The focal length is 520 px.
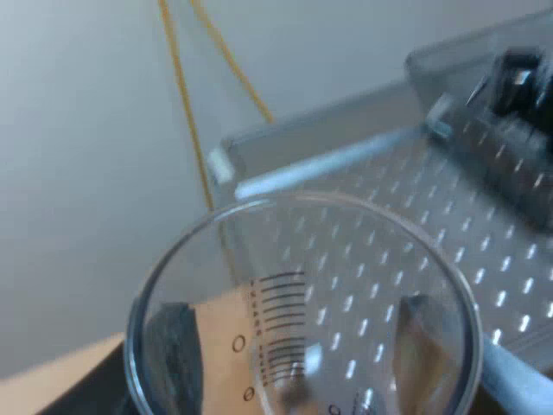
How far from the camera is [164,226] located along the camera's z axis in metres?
1.14

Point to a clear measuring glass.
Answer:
(302, 303)

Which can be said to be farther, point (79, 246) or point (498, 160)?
point (79, 246)

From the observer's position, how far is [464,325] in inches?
3.61

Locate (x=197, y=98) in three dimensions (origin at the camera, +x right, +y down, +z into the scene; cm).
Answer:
(-17.0, -24.2, 103.8)

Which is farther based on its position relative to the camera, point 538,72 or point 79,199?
point 79,199

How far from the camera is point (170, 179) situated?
108.7cm

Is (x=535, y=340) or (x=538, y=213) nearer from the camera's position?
(x=535, y=340)

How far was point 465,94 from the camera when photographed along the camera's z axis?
382 mm

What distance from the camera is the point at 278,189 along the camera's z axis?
14.59 inches

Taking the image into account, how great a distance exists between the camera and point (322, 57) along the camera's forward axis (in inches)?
43.54

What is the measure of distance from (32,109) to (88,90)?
100mm

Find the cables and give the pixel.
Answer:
[188, 111]

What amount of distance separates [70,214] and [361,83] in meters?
0.68

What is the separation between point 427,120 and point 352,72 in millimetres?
800

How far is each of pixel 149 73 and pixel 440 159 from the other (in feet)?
2.40

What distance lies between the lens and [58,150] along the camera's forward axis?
3.187 ft

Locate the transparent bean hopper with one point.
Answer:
(484,69)

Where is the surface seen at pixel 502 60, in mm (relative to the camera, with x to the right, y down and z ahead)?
(146, -107, 353)

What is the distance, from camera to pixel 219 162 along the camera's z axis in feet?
1.33
